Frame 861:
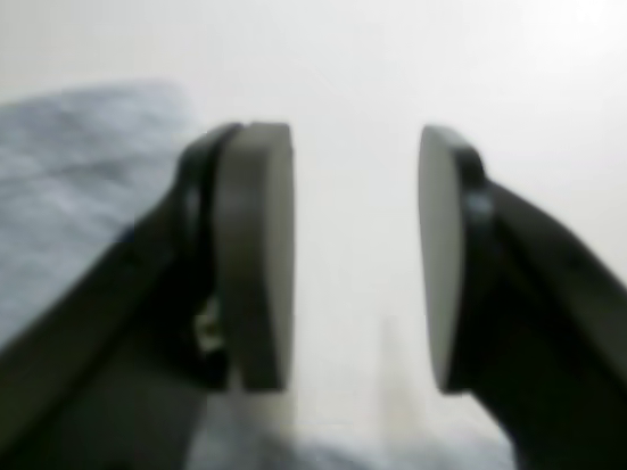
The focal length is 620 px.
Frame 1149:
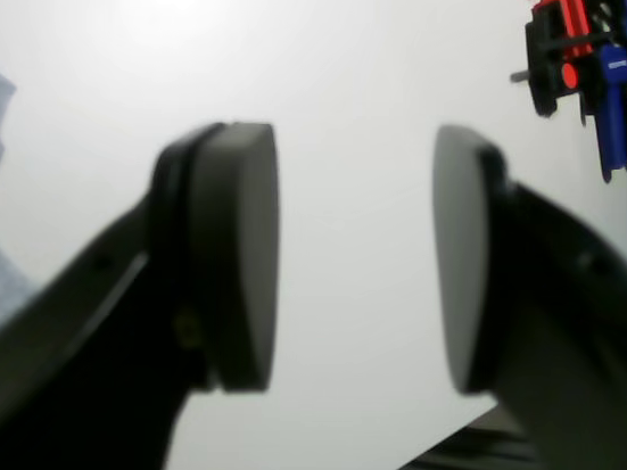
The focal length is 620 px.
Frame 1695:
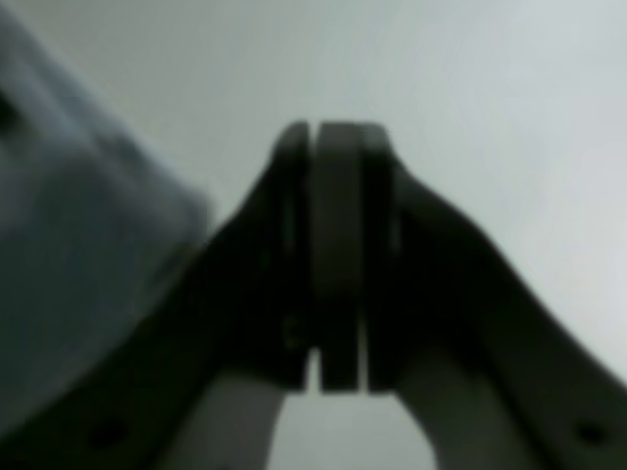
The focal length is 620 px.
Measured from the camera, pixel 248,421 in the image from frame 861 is 16cm away.
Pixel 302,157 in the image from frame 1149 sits 35cm from the camera.
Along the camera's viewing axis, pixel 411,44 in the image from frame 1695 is 14cm out.
